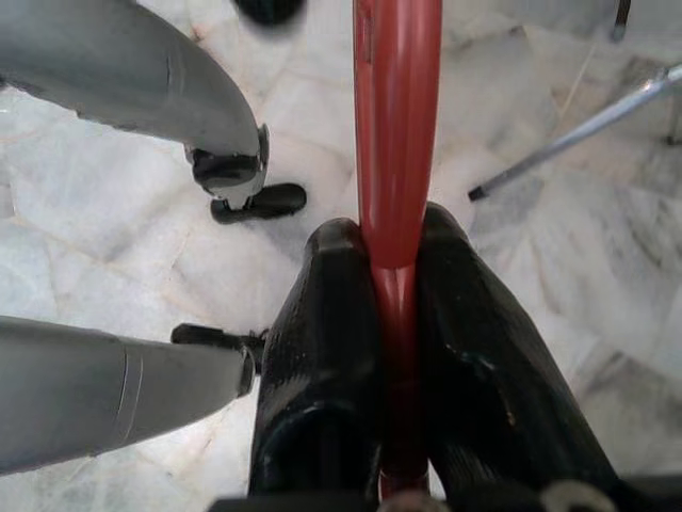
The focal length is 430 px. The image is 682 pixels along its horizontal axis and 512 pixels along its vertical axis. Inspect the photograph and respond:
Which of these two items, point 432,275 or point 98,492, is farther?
point 98,492

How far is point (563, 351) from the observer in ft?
2.716

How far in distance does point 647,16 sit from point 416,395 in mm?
1263

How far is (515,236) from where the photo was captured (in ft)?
2.870

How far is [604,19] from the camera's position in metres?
0.977

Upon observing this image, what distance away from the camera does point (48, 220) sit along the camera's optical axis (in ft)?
3.015

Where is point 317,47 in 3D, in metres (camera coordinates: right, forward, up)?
(-0.057, 0.972, 0.460)

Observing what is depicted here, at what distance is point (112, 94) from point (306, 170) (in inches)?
24.00

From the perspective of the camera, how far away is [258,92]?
0.949 meters

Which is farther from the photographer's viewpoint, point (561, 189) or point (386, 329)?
point (561, 189)

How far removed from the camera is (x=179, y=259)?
2.884 feet

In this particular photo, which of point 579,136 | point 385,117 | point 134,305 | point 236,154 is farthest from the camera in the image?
point 134,305

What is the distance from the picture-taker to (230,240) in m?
0.874

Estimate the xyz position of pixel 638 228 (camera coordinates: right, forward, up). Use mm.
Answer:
(610, 883, 46)

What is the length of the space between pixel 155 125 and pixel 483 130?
747mm

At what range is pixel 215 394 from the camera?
1.356 feet

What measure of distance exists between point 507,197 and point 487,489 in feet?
2.947

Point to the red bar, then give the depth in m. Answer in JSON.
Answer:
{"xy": [395, 129], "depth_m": 0.061}
